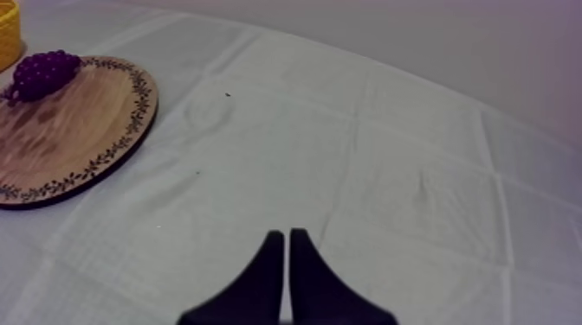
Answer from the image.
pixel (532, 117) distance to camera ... 22 in
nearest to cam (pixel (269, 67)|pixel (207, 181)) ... pixel (207, 181)
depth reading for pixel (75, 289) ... 8 in
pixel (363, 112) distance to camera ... 18 in
